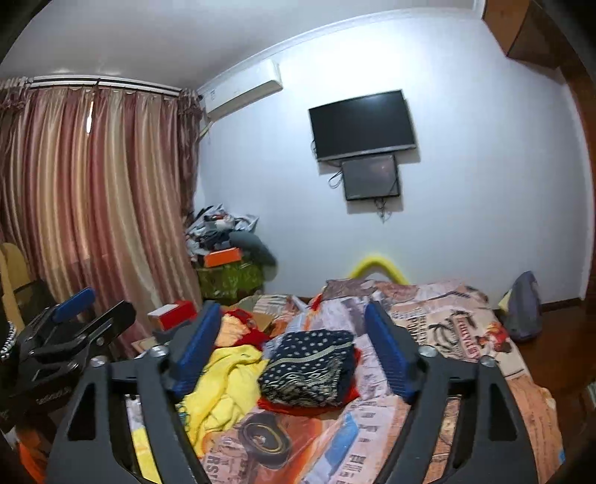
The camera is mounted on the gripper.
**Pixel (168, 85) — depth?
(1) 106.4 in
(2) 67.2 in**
(2)

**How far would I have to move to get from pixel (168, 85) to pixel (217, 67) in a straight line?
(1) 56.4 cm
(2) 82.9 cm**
(1)

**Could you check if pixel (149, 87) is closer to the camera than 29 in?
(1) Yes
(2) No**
(2)

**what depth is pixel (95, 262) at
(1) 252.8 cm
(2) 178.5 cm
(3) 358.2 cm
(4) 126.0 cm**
(4)

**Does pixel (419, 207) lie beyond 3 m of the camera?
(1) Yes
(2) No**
(2)

